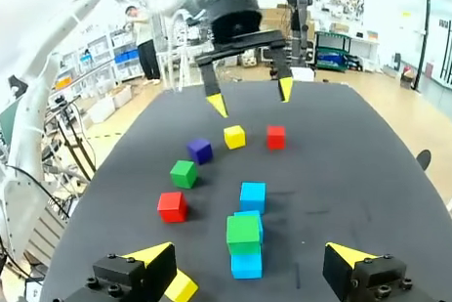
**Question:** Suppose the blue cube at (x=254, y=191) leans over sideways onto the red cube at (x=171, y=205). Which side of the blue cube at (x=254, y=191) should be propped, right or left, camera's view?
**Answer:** Left

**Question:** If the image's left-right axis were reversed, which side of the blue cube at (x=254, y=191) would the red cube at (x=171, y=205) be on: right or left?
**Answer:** Right

